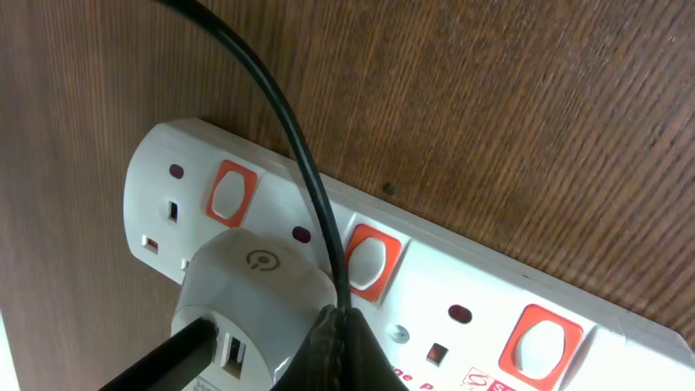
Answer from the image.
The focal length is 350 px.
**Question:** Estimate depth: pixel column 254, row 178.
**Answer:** 12.5 centimeters

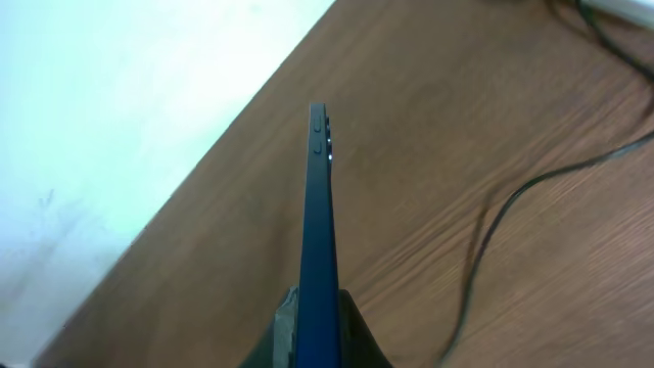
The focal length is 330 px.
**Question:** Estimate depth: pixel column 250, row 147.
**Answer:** 56.4 centimeters

